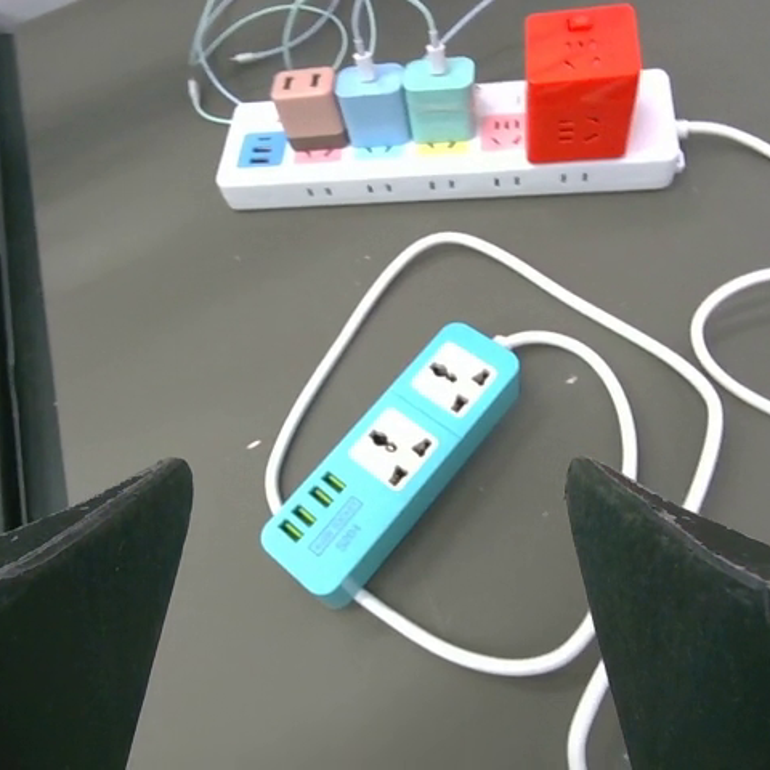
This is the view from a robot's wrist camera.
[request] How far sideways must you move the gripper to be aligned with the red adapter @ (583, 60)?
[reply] Compared with the fingertips, the red adapter @ (583, 60) sits off to the side by 4.2 inches right.
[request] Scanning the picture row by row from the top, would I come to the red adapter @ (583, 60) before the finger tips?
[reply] Yes.
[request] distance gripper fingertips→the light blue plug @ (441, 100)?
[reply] Distance from the fingertips to the light blue plug @ (441, 100): 12.1 inches.
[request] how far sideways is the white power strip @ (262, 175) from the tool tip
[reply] The sideways correction needed to align the end effector with the white power strip @ (262, 175) is 3.3 inches left.
